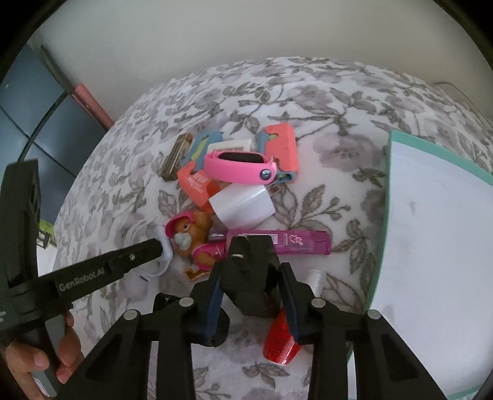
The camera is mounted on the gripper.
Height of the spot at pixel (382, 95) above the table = 0 inches.
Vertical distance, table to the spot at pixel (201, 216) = 1 inch.
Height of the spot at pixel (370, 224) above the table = 0 inches.
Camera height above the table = 6 inches.
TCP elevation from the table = 1 inch.
